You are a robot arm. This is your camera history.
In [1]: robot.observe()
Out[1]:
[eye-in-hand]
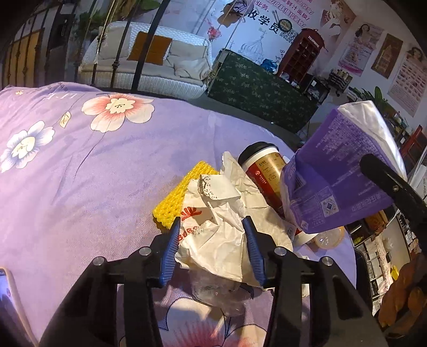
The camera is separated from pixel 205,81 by 1169 millimetres.
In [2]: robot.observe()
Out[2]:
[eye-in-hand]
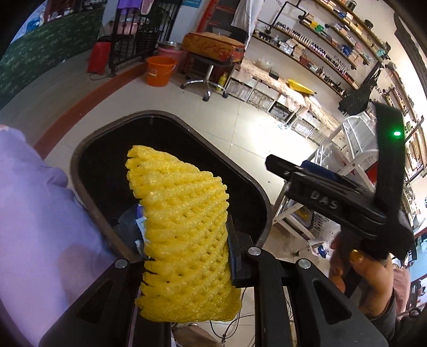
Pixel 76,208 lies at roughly 143 millimetres from the camera.
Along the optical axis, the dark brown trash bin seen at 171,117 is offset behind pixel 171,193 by 205 millimetres.
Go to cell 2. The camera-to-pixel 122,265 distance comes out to 63 millimetres.
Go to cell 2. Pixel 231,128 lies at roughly 1328 millimetres from the camera.
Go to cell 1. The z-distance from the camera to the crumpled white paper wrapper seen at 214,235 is 101 millimetres.
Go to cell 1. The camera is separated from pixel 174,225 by 102 millimetres.
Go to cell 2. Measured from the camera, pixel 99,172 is 240 millimetres away.
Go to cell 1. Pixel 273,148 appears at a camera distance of 269 millimetres.
